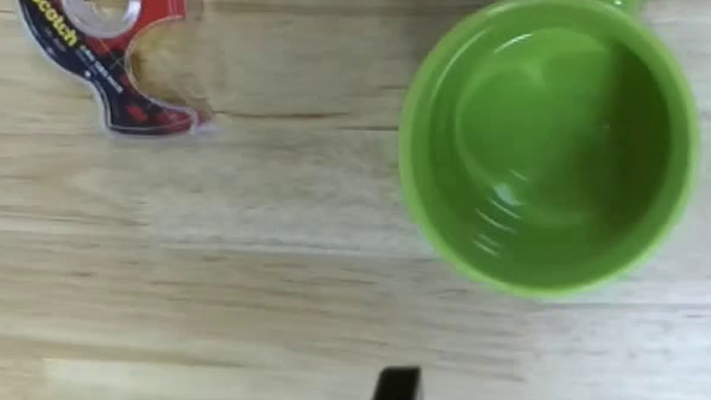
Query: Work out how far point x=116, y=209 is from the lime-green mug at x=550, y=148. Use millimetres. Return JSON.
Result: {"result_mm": 180}
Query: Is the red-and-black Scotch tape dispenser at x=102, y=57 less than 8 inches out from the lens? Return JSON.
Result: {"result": false}
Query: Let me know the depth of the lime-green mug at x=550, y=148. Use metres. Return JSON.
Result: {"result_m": 0.326}
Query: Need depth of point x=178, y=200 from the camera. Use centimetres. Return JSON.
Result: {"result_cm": 37.8}
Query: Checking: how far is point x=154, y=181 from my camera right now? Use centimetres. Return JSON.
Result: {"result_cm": 37.9}
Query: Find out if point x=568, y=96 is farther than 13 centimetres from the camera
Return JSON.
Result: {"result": true}
